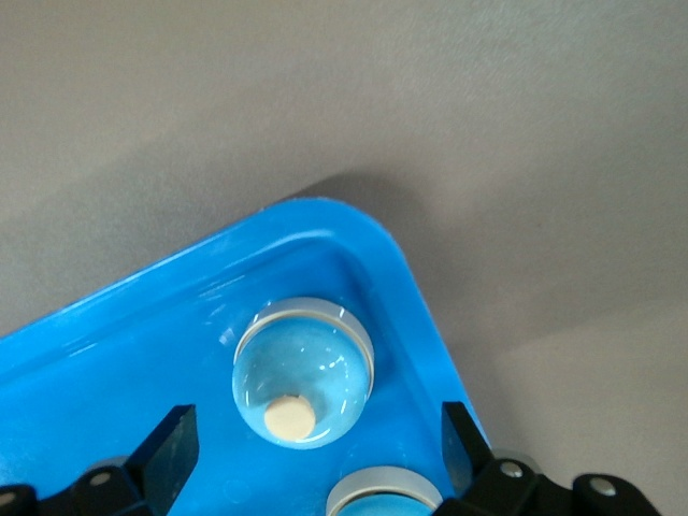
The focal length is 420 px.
In camera coordinates, point [245, 92] has a depth of 16.6 cm.
The distance between the lens and point [348, 129] is 16.9 cm.
The camera depth at point [608, 368] is 19.6 cm.
The depth of point [254, 111] is 16.8 cm.
Looking at point [57, 390] and point [133, 102], the one further back is point [57, 390].
The depth of point [403, 296] is 15.5 cm.
